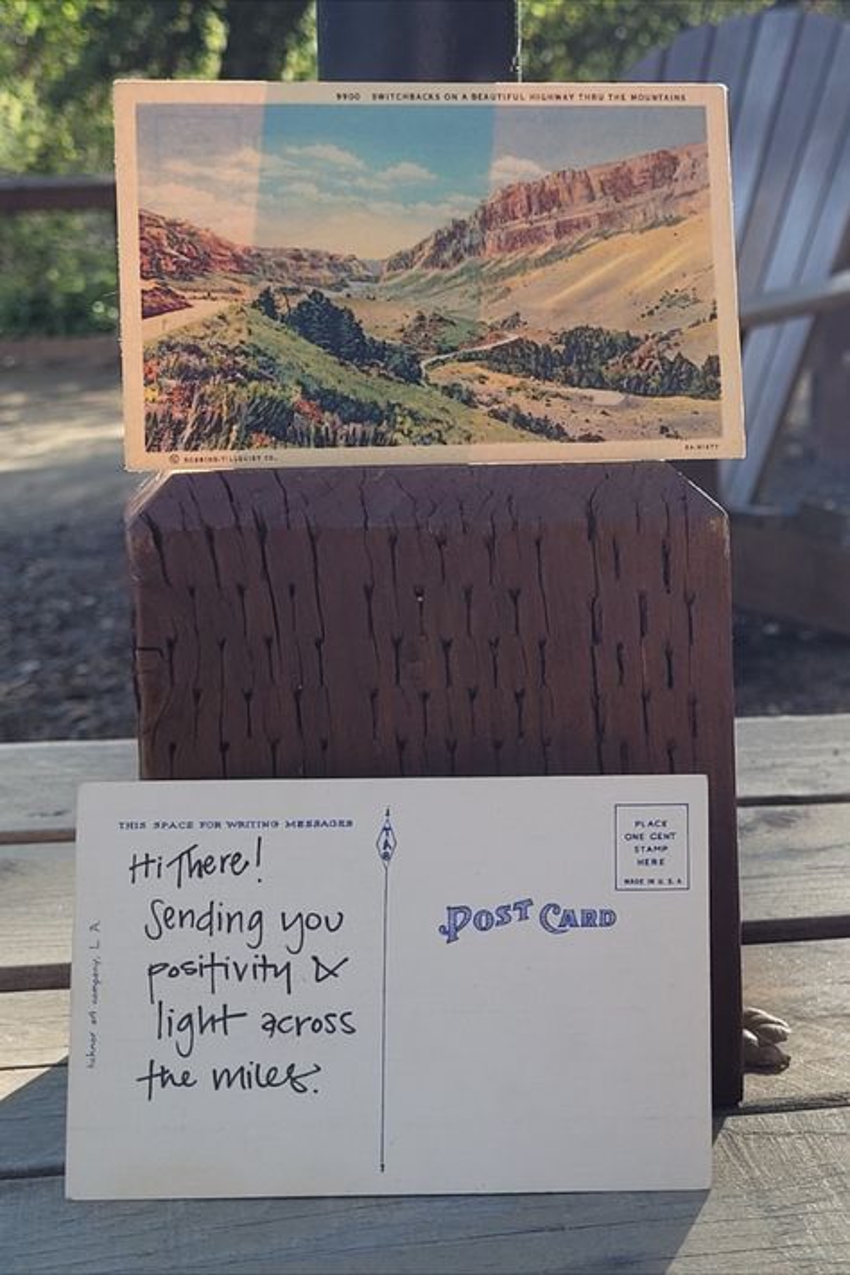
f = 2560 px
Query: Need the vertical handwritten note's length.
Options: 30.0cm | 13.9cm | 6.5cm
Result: 13.9cm
